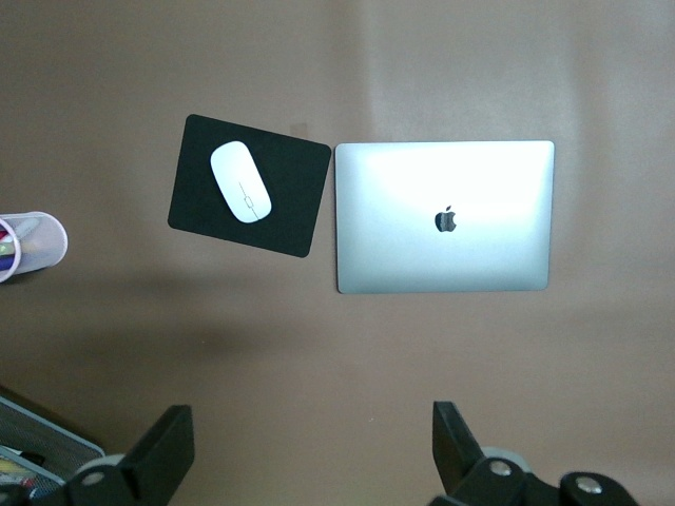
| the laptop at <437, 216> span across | 209 mm. |
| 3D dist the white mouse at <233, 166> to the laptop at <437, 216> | 290 mm. |
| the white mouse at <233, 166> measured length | 113 mm. |
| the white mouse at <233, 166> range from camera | 557 mm. |
